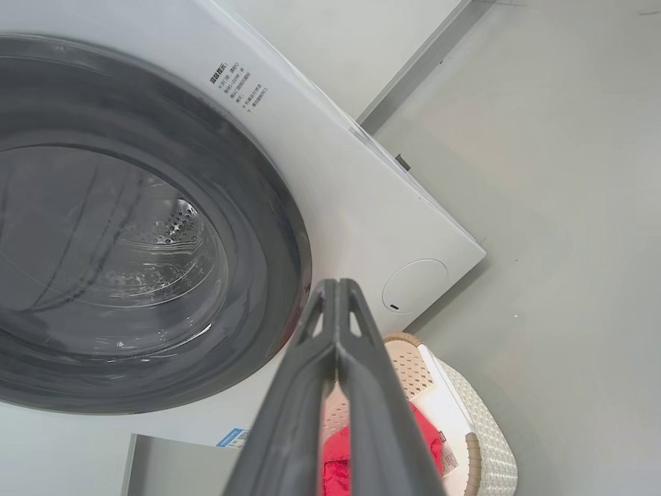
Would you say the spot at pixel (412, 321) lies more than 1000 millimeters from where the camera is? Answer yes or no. no
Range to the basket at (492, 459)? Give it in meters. 0.349 meters
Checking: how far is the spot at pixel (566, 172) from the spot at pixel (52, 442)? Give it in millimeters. 1372 millimeters
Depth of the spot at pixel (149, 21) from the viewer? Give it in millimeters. 336 millimeters
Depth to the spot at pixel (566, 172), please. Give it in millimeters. 571 millimeters
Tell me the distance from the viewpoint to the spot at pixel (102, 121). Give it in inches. 14.0 inches
